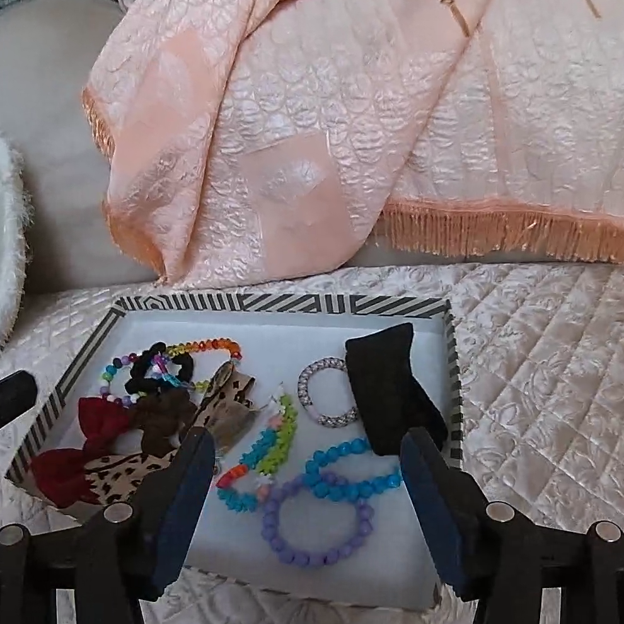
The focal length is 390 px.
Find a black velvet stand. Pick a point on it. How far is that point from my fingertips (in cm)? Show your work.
Where the fingertips would meet: pixel (304, 443), depth ≈ 12.9 cm
Black velvet stand: pixel (393, 394), depth ≈ 24.4 cm
Forward = object depth - fingertip depth = 24.4 - 12.9 = 11.5 cm
Right of the fingertips ≈ 5.8 cm
Down from the fingertips ≈ 0.1 cm
Distance = sqrt(forward^2 + right^2 + down^2) = sqrt(11.5^2 + 5.8^2 + 0.1^2) = 12.9 cm
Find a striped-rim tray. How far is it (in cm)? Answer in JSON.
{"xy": [286, 303], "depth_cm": 33.7}
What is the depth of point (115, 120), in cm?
36.8
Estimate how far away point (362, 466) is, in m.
0.244
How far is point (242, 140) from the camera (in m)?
0.349
